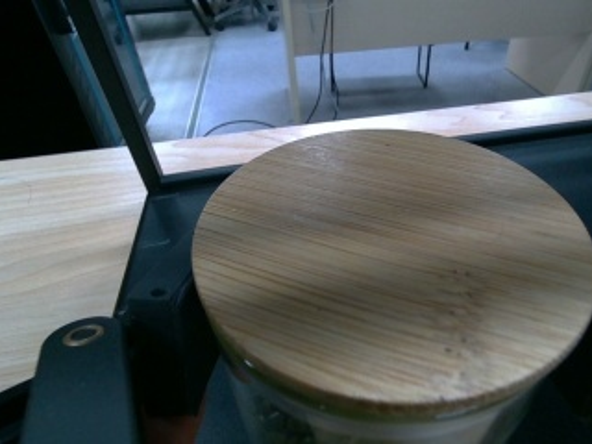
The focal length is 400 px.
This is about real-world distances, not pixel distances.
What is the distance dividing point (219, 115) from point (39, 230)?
5.717ft

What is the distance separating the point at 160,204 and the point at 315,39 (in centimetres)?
126.1

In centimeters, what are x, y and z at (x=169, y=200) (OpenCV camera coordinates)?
(-6.8, -1.2, 22.5)

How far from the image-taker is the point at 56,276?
0.680 ft

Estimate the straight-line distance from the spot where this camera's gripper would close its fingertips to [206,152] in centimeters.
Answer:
19.5

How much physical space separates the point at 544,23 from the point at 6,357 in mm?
1777

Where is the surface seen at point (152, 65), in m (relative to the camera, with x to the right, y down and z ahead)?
(-0.849, -0.935, 2.475)

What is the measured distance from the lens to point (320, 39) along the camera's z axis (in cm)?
132.1

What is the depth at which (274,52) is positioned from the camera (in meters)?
2.475

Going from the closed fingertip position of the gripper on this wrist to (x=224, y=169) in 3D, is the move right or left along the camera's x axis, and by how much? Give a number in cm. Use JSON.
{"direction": "left", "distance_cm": 6.0}

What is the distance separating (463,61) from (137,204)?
2.303m

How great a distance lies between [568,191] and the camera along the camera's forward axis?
201 mm

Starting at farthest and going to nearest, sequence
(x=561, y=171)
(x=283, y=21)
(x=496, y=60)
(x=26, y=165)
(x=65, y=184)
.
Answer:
(x=496, y=60), (x=283, y=21), (x=26, y=165), (x=65, y=184), (x=561, y=171)

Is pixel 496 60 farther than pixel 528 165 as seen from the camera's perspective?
Yes

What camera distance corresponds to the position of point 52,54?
99.9 cm

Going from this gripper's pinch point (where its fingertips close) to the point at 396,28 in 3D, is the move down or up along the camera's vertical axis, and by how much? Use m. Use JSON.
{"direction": "up", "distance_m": 0.661}

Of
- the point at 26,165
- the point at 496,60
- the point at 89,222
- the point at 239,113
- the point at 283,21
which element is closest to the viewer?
the point at 89,222

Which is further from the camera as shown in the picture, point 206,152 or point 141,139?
point 206,152

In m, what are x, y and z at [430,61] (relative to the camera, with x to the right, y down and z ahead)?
(0.743, -0.885, 2.158)

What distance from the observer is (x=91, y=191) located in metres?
0.262

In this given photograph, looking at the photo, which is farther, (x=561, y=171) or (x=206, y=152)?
(x=206, y=152)

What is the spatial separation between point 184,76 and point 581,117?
7.530 ft

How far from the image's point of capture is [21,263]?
0.712 ft

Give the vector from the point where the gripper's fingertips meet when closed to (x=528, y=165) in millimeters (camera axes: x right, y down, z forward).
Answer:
(115, -40, 108)

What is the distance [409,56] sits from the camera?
2243 mm

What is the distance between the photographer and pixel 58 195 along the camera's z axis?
262 millimetres

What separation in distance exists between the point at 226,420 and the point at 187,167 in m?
0.180
